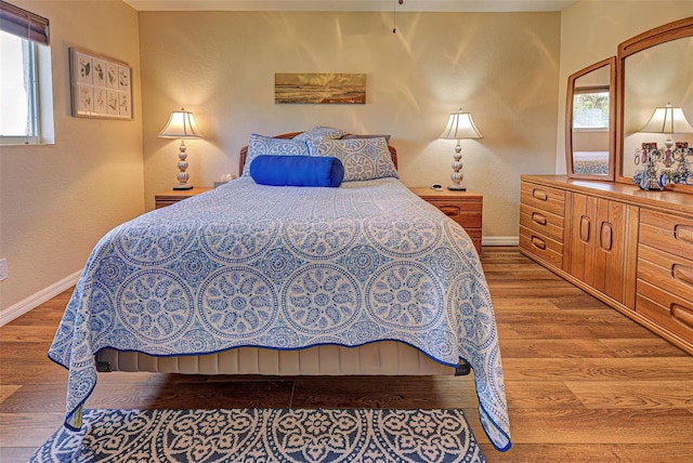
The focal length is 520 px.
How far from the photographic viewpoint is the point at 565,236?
3.69m

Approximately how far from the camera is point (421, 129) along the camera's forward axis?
4738 millimetres

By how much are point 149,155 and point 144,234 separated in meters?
3.22

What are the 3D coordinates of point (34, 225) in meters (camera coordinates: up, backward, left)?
(0.04, -3.12, 1.88)

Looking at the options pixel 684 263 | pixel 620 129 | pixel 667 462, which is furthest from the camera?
pixel 620 129

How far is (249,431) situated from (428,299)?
2.51 ft

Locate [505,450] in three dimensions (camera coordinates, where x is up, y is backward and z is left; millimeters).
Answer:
(-664, -1575, -481)

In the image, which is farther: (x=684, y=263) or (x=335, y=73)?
(x=335, y=73)

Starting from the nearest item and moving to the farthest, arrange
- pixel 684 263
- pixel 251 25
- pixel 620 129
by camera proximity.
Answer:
pixel 684 263 → pixel 620 129 → pixel 251 25

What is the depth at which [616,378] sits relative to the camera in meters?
2.18

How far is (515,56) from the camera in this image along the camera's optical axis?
183 inches

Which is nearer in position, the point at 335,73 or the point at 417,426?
the point at 417,426

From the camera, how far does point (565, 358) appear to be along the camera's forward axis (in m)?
2.39

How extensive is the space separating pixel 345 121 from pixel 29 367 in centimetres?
320

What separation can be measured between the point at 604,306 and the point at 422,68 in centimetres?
259

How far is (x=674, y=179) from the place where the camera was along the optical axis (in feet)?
9.79

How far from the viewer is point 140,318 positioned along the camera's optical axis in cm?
175

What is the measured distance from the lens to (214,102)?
4.66 m

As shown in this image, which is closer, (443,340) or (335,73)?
(443,340)

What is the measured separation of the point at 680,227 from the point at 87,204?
368 cm

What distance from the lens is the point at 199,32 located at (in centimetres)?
456

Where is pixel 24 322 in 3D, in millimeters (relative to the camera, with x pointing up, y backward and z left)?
(-500, -2842, 1761)

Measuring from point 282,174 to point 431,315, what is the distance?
1.84m
